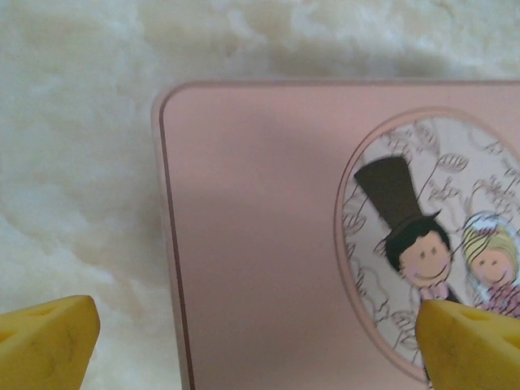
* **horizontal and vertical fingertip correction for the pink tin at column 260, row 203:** 1 mm right, 19 mm up.
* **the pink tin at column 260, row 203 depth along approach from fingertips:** 34 mm.
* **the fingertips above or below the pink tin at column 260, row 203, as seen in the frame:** Below.
